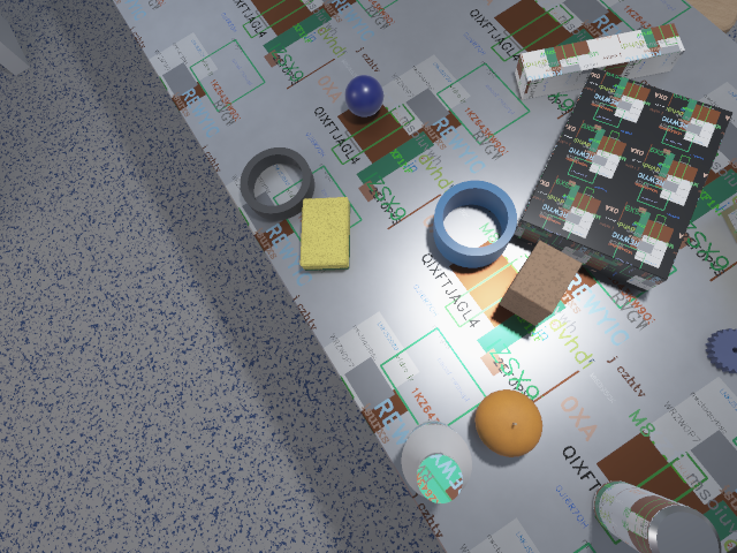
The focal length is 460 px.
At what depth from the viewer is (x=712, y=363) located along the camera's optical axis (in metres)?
0.511

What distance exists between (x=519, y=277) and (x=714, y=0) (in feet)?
3.413

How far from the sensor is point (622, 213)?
1.687 feet

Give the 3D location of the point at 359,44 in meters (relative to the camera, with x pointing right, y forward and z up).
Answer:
(-0.013, 0.688, 0.348)

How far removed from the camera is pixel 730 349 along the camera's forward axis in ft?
1.651

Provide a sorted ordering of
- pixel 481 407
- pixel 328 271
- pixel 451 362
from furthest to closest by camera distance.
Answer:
pixel 328 271, pixel 451 362, pixel 481 407

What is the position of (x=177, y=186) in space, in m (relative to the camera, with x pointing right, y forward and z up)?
(-0.671, 1.612, 0.318)

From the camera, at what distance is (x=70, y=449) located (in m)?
1.404

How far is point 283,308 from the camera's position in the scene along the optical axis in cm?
144.5

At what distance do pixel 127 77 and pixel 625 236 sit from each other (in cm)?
190.0

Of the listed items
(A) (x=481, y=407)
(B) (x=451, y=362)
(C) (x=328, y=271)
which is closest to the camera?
(A) (x=481, y=407)

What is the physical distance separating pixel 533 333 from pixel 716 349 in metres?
0.192

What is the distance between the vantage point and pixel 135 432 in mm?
1394

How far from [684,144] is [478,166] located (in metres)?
0.233

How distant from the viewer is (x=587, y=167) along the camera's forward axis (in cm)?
53.4

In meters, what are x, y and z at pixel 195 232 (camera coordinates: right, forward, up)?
(-0.589, 1.555, 0.151)

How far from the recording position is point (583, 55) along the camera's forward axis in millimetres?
593

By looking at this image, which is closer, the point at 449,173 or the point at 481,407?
the point at 481,407

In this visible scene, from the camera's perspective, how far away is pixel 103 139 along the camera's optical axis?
1705mm

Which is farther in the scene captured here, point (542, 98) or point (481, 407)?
point (542, 98)

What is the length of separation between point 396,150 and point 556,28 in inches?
11.54

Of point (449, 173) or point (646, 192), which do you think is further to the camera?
point (449, 173)

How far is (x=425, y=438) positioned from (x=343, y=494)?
1.024 meters
